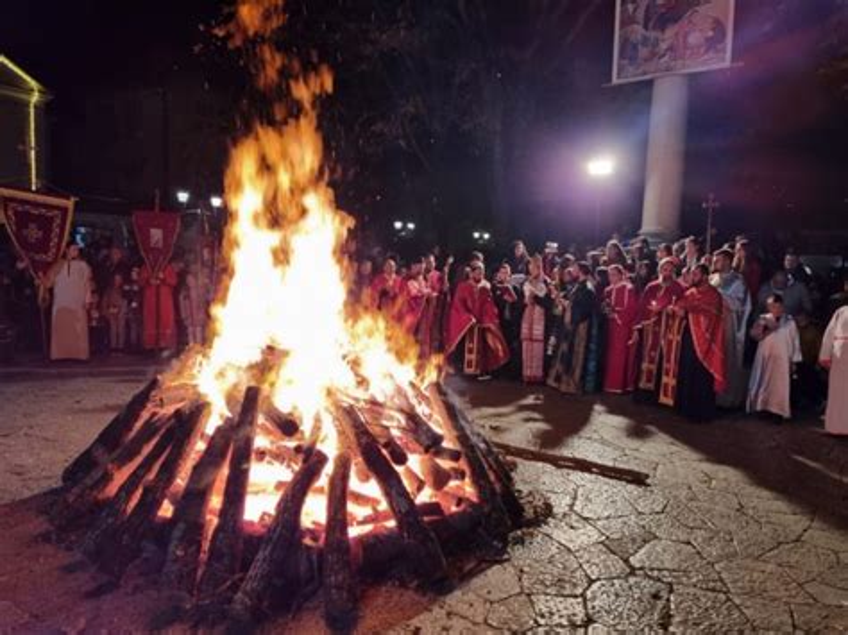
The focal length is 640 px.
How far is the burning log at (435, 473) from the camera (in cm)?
502.3
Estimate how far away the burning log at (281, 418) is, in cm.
480.1
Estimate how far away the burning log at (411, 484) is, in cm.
494.5
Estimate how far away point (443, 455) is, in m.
4.97
